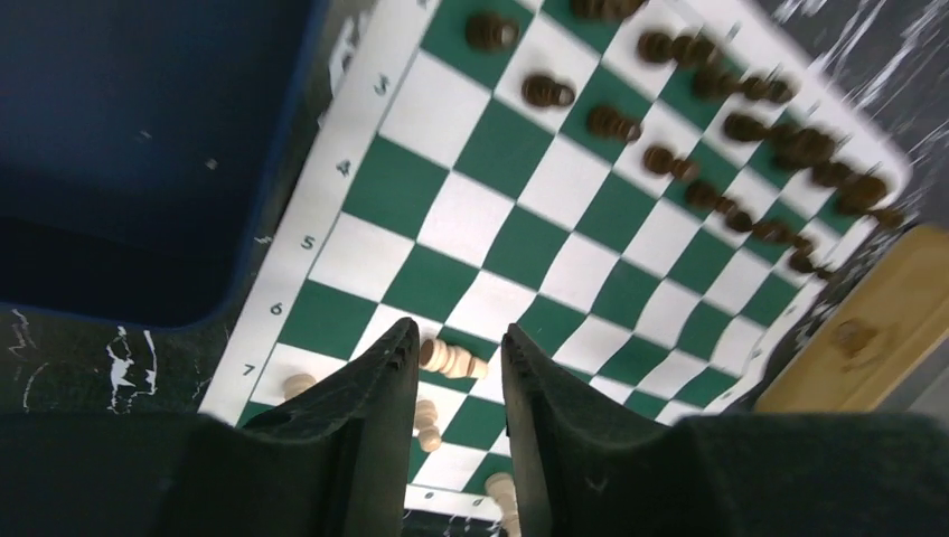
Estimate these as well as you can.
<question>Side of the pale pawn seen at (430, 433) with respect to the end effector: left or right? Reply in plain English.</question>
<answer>Should be left.</answer>
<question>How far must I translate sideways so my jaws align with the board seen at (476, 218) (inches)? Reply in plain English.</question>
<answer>Just about 0.3 inches to the right.</answer>
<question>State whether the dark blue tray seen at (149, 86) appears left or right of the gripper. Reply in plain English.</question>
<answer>Left, I think.</answer>
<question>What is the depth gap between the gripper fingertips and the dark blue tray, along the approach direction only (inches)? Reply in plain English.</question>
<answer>3.1 inches along the approach axis.</answer>
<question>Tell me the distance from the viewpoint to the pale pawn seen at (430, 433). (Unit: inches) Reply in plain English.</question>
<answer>About 10.7 inches from the camera.</answer>
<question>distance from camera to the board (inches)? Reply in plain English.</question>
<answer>Looks like 9.1 inches.</answer>
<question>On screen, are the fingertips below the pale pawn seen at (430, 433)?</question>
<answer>No.</answer>
